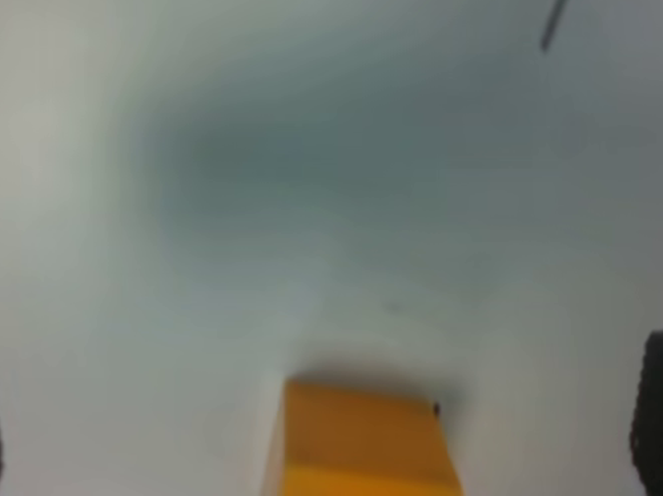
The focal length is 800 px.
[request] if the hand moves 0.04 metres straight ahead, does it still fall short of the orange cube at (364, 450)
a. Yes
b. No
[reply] a. Yes
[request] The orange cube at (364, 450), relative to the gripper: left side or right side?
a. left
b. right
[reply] b. right
